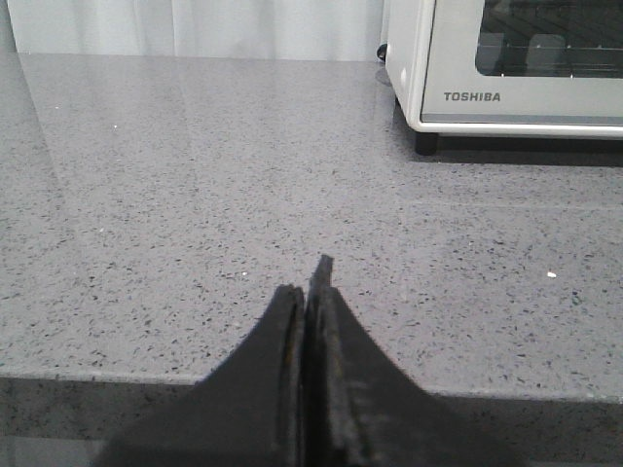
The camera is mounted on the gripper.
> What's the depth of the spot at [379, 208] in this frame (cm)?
31.2 cm
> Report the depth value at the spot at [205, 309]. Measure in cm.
22.3 cm
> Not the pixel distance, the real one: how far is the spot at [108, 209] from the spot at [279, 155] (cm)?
14.3 cm
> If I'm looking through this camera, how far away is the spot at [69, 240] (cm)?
27.6 cm
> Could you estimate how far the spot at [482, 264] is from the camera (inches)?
10.1 in
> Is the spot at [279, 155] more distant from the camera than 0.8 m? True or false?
false
